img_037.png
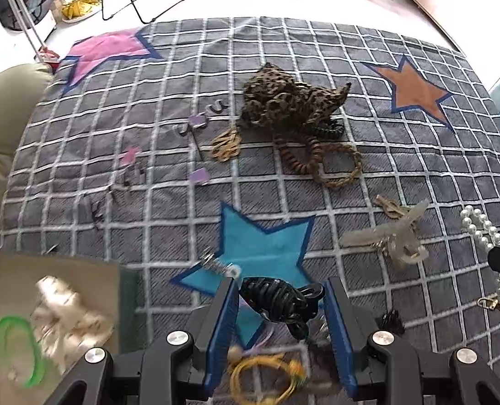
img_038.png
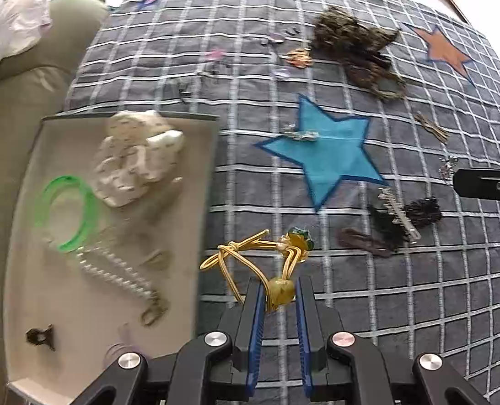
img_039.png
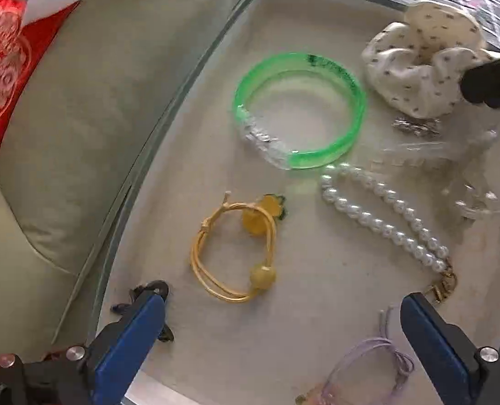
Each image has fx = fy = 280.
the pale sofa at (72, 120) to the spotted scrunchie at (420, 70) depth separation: 201 mm
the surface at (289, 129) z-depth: 161 mm
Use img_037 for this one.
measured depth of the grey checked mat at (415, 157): 289 mm
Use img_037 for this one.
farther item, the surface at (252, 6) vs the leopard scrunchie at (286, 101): the surface at (252, 6)
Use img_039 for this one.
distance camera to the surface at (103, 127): 338 mm
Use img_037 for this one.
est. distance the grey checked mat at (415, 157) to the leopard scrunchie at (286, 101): 166 mm
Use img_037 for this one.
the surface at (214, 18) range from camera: 396 mm
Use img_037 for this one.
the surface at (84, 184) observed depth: 270 mm
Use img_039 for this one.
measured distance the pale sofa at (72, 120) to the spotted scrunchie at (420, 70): 408 mm
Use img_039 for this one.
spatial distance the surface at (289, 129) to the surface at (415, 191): 81 mm
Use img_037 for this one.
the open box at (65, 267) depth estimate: 214 mm
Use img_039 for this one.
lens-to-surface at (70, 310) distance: 346 mm
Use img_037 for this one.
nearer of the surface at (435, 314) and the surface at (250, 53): the surface at (435, 314)
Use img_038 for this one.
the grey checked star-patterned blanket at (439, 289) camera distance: 236 mm
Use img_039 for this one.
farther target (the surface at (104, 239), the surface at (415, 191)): the surface at (104, 239)
